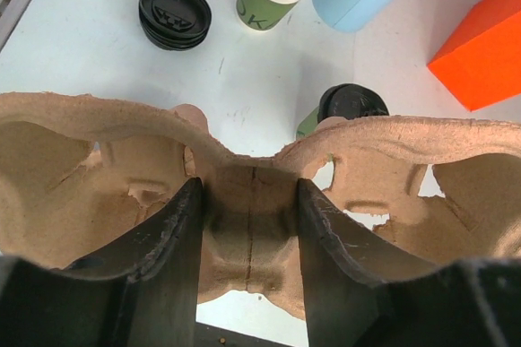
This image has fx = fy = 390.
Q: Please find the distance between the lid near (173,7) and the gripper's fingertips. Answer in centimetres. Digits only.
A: 40.7
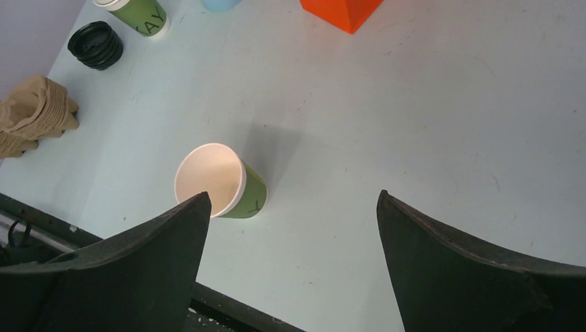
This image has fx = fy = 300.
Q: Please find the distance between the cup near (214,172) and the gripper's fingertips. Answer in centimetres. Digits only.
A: 26.6
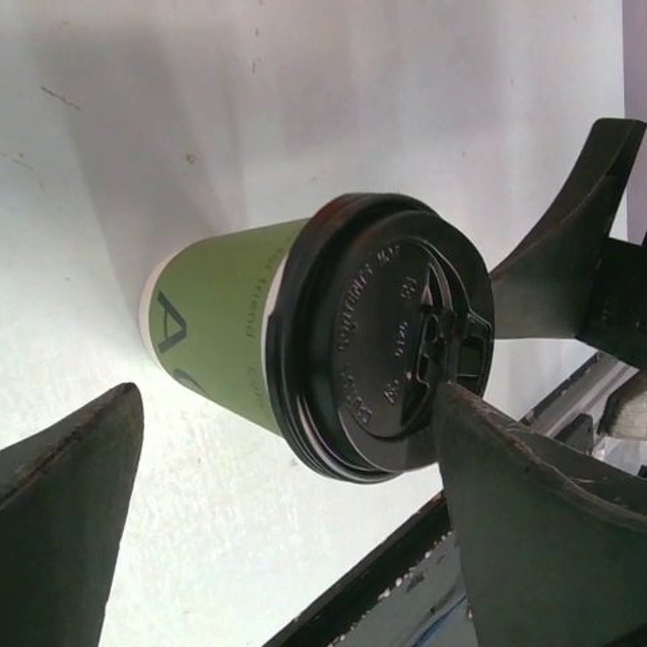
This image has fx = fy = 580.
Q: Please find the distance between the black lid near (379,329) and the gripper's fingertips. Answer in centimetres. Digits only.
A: 3.2
